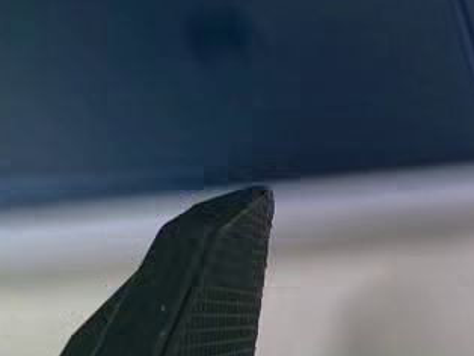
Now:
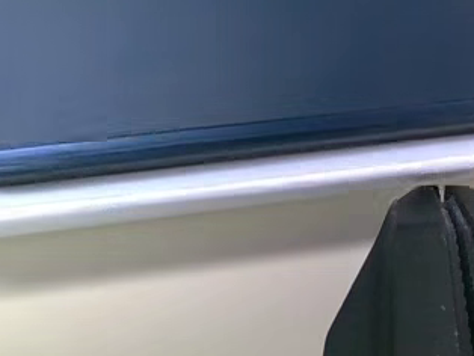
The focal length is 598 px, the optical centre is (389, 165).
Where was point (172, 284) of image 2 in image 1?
out of view
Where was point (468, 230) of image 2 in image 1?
on the gripper
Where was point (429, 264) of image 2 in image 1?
on the gripper
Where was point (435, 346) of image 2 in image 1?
on the gripper
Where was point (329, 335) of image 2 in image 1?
on the gripper
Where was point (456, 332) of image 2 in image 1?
on the gripper
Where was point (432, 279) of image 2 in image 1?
on the gripper
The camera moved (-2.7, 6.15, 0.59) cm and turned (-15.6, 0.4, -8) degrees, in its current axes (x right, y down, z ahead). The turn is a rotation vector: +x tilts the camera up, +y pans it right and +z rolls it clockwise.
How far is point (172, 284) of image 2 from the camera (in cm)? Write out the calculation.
In image 1: out of view, so can't triangulate
Estimated depth ≈ 11.6 cm
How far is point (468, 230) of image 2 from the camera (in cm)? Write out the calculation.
In image 1: it moves with the camera, so can't triangulate
Estimated depth ≈ 7.8 cm
